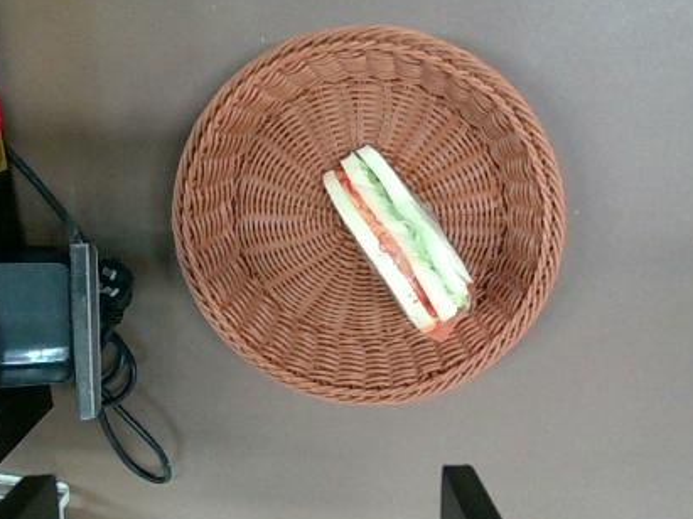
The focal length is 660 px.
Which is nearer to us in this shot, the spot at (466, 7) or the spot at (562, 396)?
the spot at (466, 7)

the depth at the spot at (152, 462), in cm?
63.9 centimetres

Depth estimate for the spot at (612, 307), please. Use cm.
54.8 centimetres

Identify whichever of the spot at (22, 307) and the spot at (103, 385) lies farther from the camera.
the spot at (103, 385)

